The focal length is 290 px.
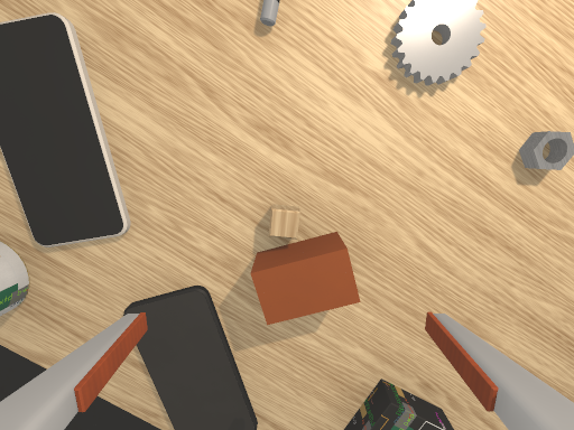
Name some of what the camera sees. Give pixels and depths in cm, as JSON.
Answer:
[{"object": "gear", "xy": [452, 30], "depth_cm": 18.8}, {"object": "nut", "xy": [556, 152], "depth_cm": 20.8}, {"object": "phone", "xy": [193, 362], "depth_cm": 24.4}, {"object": "cube", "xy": [284, 222], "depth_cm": 20.5}, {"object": "block", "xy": [304, 278], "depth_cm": 19.2}]

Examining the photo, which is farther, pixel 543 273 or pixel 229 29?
pixel 543 273

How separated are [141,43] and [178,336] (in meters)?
0.223

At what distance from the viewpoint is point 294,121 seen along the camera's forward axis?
0.210m

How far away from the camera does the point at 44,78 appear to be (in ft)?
0.648

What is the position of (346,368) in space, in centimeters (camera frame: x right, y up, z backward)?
(5.3, -13.5, -25.4)

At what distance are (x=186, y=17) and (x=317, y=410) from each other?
334mm

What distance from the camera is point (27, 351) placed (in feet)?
0.827

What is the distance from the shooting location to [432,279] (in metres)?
0.236

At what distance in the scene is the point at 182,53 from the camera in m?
0.201

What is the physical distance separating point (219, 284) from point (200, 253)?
1.20 inches

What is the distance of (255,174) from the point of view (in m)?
0.219

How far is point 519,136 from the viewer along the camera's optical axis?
21.2 centimetres

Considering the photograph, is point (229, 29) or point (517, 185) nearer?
point (229, 29)

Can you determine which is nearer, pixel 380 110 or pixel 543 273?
pixel 380 110

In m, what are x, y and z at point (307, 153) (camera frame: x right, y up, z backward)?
(0.015, 0.045, -0.215)

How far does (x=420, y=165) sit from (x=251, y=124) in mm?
129

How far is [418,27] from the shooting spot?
0.188 metres
